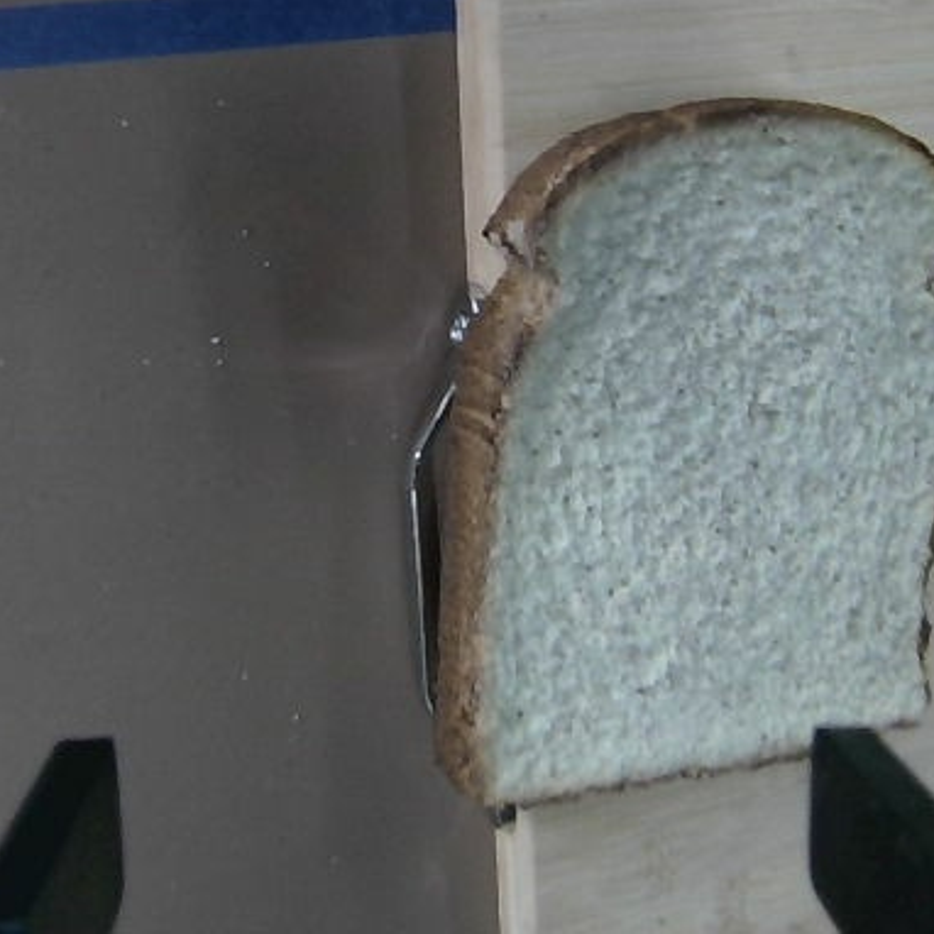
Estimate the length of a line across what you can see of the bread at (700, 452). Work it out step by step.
True size: about 13.4 cm
Edges: (694, 771), (708, 103)
Size in the image = sqrt((708 - 694)^2 + (771 - 103)^2) = 668 px
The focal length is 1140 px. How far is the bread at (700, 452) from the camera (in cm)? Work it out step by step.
Distance from the camera = focal length * true size / size in the image = 1140 * 13.4 / 668 = 22.9 cm
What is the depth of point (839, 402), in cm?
22.4
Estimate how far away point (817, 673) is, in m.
0.238
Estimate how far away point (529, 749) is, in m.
0.223
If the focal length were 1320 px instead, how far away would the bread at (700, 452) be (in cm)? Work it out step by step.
Distance from the camera = focal length * true size / size in the image = 1320 * 13.4 / 668 = 26.5 cm
